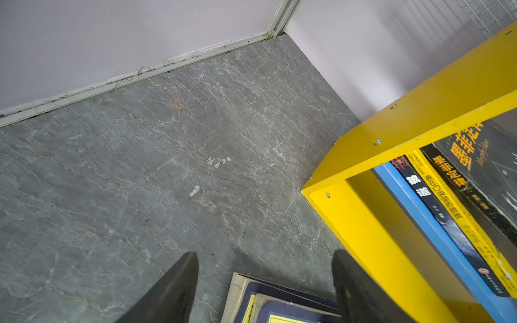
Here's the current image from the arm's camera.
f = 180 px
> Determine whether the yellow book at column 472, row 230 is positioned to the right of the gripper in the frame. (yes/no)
yes
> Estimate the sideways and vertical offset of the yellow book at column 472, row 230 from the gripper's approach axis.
Right 241 millimetres; down 72 millimetres.
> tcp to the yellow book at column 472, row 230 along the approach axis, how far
Approx. 85 millimetres.
